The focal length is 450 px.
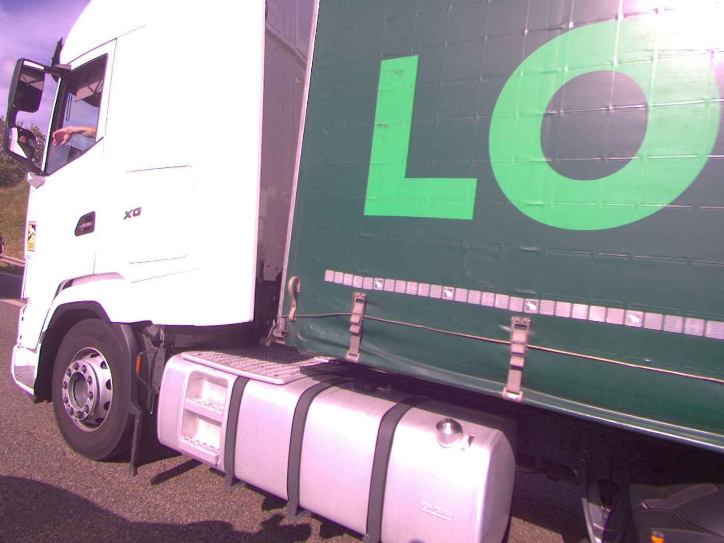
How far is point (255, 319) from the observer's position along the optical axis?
2.34 metres

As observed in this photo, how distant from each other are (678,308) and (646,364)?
0.68ft

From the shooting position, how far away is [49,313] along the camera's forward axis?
3.41m

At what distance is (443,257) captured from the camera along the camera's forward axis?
6.30ft

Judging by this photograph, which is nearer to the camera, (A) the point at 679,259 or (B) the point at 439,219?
(A) the point at 679,259

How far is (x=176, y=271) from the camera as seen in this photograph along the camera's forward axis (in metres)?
2.69

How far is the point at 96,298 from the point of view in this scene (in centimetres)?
306

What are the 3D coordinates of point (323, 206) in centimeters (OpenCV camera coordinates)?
(-19, -30, 218)

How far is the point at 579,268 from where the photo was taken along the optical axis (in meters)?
1.63

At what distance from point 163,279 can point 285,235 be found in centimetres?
85

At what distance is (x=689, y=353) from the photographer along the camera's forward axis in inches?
57.6

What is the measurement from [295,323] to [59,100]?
10.2 ft

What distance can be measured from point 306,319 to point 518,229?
1.02 meters

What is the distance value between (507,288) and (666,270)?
0.51 m

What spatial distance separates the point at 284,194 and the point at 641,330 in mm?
2257

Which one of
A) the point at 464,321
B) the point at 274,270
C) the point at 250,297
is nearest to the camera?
the point at 464,321

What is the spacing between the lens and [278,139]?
120 inches

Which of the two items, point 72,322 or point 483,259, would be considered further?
point 72,322

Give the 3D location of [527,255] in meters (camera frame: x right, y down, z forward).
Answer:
(0.64, -0.06, 1.76)

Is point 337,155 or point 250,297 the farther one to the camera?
point 250,297

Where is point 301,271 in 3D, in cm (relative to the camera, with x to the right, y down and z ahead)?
(-30, 0, 220)

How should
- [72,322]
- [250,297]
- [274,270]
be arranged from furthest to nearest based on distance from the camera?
[72,322] > [274,270] > [250,297]

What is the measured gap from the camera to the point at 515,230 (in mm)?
1748
